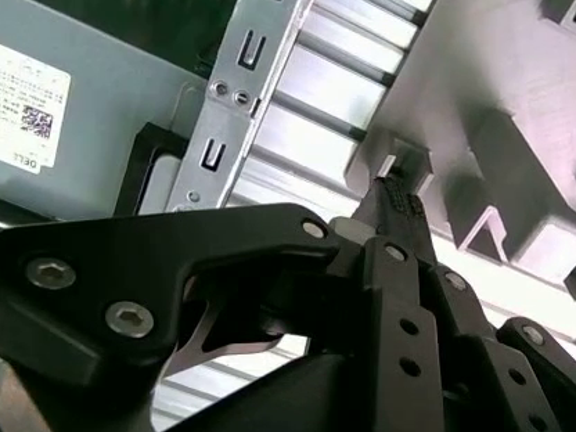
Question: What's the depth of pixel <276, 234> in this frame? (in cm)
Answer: About 11.0 cm

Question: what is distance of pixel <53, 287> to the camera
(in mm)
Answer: About 77 mm

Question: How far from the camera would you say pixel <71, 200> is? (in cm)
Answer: About 21.8 cm

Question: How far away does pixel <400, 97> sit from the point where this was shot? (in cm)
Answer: About 33.8 cm

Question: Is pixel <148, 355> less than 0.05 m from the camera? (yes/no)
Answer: No

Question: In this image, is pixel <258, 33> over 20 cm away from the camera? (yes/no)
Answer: No

